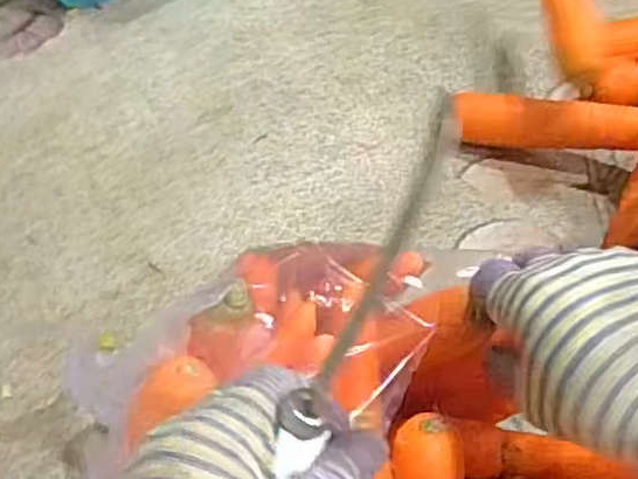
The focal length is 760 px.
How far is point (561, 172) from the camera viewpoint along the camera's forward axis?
0.596 m

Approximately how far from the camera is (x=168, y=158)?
24.59 inches

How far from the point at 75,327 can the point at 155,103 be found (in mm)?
217

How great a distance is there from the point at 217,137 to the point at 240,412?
40.8 cm

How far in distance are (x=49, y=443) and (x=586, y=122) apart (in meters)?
0.445

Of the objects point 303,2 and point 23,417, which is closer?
point 23,417

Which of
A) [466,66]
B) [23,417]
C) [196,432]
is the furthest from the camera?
[466,66]

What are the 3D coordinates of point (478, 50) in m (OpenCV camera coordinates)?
(0.138, -0.162, 0.670)

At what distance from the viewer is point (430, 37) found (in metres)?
0.680

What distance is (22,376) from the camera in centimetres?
53.4

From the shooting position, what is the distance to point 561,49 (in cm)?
54.8

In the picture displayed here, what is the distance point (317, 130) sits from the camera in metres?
0.624

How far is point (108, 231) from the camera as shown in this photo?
59.3 cm

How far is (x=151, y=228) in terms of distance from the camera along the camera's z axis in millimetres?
593

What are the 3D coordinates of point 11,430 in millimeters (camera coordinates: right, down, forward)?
(-213, 133, 514)

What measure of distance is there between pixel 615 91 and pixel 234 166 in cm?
29.9

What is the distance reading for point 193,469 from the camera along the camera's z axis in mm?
238

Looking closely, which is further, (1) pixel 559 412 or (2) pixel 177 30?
(2) pixel 177 30

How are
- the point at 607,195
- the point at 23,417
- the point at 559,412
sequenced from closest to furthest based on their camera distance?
the point at 559,412
the point at 23,417
the point at 607,195

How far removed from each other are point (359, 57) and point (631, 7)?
24.8 centimetres

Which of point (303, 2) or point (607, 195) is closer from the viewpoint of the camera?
point (607, 195)

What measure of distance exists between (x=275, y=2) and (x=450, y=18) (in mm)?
162

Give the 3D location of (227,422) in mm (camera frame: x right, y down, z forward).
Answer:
(-31, 62, 250)
